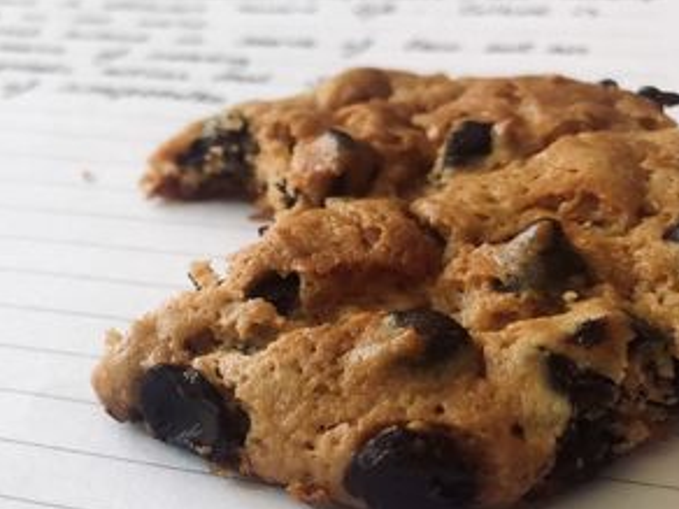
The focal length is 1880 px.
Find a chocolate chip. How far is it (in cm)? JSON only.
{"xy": [412, 477], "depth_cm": 16.0}
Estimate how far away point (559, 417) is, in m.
0.161
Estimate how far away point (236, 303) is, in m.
0.177
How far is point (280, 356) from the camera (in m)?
0.170
